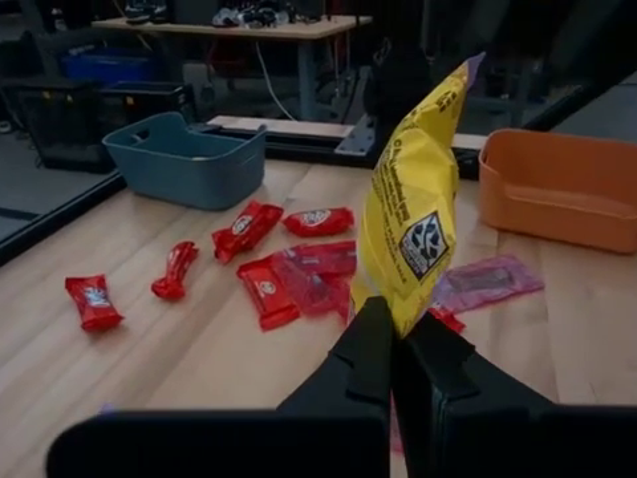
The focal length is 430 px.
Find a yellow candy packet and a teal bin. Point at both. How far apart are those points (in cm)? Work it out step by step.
Yellow candy packet: at (406, 237), depth ≈ 8.6 cm
Teal bin: at (197, 170), depth ≈ 52.0 cm
Offset across the image ≈ 20.8 cm
Depth offset = 52.0 - 8.6 = 43.4 cm
Straight-line distance = sqrt(offset across the image^2 + depth offset^2) = sqrt(20.8^2 + 43.4^2) = 48.1 cm
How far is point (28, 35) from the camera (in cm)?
295.7
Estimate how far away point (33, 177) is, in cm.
261.2
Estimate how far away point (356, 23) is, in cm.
258.8
